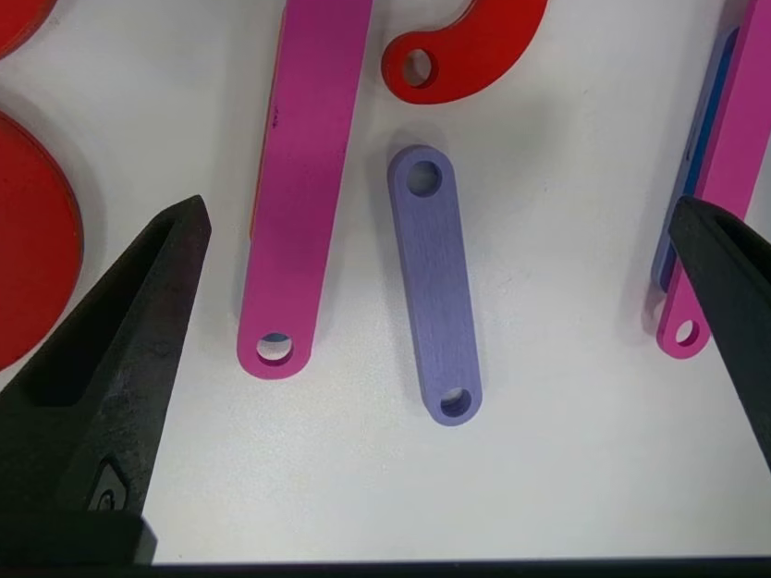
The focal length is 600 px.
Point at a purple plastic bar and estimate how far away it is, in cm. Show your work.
Pixel: (426, 215)
Endpoints: (405, 290), (467, 280)
Span in the image = √((467 - 405)² + (290 - 280)²) = 63 px
Real span ≈ 1.8 cm
Distance from the camera = focal length × real span / span in the image = 600 × 1.8 / 63 = 17.1 cm
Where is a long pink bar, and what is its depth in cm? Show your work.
Pixel: (327, 63)
Endpoints: (265, 135), (346, 149)
Span in the image = √((346 - 265)² + (149 - 135)²) = 82 px
Real span ≈ 2.0 cm
Distance from the camera = focal length × real span / span in the image = 600 × 2.0 / 82 = 14.6 cm
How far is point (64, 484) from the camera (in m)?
0.065
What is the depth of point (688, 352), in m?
0.200
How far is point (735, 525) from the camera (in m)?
0.246
